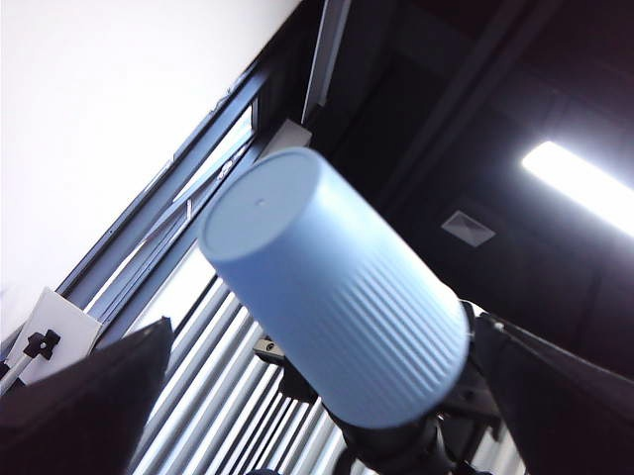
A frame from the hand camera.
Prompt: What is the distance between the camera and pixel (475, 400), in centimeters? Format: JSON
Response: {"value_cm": 20.4}

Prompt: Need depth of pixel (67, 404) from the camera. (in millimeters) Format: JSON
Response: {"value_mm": 85}

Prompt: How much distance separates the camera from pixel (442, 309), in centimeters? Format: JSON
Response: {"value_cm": 17.5}

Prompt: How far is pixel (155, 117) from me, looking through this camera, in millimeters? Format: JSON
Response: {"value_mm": 1248}

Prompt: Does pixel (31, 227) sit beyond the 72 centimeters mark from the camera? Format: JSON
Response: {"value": true}

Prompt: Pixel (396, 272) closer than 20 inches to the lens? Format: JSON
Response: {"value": true}

